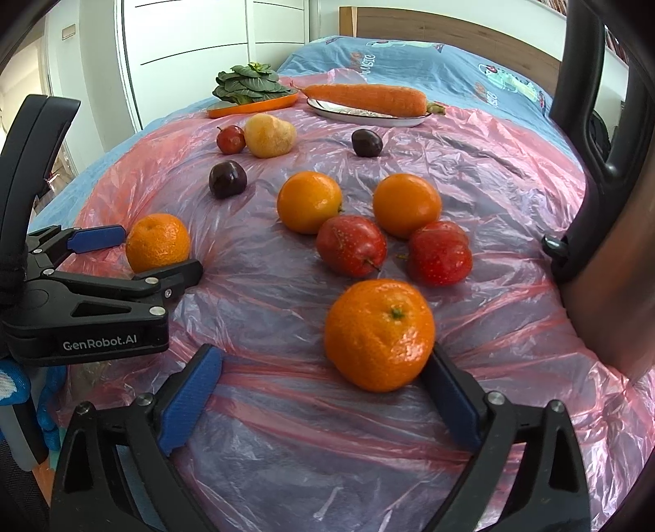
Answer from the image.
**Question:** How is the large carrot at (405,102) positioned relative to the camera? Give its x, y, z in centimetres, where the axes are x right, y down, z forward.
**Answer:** [11.6, -23.1, 26.7]

